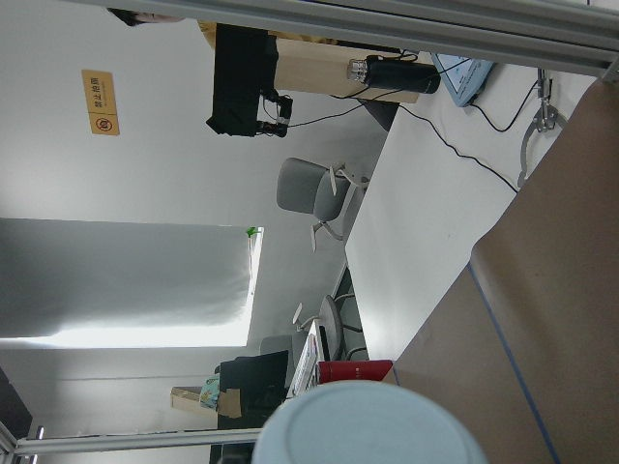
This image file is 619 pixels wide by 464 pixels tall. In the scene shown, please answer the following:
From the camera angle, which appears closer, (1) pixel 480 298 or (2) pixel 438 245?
(1) pixel 480 298

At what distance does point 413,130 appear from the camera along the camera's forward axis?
4.060ft

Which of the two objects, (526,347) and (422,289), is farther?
(422,289)

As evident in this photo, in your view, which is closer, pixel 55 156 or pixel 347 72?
pixel 347 72

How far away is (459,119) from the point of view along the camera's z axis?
100.9cm

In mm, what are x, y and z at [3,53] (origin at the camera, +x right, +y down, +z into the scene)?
(-1553, -895, 2246)

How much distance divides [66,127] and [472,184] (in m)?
2.450

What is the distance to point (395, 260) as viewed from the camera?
133.3cm

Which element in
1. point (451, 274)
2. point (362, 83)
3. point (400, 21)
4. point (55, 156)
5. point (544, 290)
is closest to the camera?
point (400, 21)

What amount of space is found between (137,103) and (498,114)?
7.207 feet

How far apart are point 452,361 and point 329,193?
190.1 cm

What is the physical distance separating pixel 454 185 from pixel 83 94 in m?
2.227

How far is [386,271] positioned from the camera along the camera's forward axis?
138.7 centimetres

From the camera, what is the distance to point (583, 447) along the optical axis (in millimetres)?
528

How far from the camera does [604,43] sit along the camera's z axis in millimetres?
455

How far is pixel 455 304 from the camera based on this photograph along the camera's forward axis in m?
0.815

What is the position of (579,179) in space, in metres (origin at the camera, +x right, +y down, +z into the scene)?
(0.331, -0.063, 0.548)

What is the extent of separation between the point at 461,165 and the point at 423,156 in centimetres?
18.9

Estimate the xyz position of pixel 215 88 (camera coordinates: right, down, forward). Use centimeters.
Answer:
(-24.2, -36.1, 113.6)

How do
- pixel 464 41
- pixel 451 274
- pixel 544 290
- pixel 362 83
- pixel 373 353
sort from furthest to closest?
pixel 373 353, pixel 362 83, pixel 451 274, pixel 544 290, pixel 464 41

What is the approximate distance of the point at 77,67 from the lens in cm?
234.5

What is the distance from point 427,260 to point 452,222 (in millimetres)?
150

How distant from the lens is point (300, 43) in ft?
3.710
